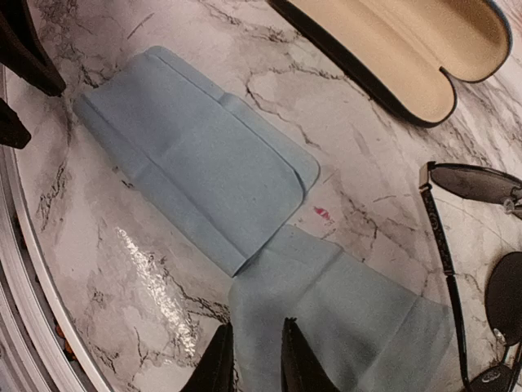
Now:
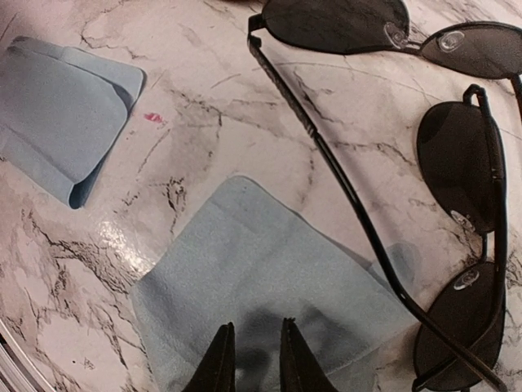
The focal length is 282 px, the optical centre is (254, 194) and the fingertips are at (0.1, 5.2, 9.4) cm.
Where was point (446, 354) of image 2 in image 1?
out of view
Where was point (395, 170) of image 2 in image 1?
[470, 294]
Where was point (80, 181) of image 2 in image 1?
[250, 256]
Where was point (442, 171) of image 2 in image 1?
[500, 303]
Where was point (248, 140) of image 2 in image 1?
[391, 255]
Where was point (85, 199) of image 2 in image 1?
[244, 269]
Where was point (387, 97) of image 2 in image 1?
[479, 238]
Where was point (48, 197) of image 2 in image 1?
[194, 252]
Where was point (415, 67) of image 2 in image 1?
[501, 215]
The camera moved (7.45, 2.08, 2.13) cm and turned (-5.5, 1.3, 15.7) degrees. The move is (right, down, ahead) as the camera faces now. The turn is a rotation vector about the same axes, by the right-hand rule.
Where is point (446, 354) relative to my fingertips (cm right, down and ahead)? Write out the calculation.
Match in image 1: out of view, so can't triangulate
Depth ~ 8.8 cm
Right of the camera ~ 8.3 cm
Down from the camera ~ 6.9 cm
Offset = (right, down, depth) - fingertips = (8.3, 6.9, 8.8) - (0.1, 5.2, 9.4) = (8.2, 1.7, -0.6) cm
Is that point where the fingertips would close? no
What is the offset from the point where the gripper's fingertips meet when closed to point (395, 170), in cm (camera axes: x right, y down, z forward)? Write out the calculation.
Match in image 1: (470, 294)
Lens distortion: too large to triangulate
Depth ~ 11.0 cm
Right of the camera ~ 6.0 cm
Down from the camera ~ -1.0 cm
Offset = (right, down, depth) - fingertips = (6.0, -1.0, 11.0) - (0.1, 5.2, 9.4) = (5.9, -6.2, 1.6) cm
Is that point where the fingertips would close? no
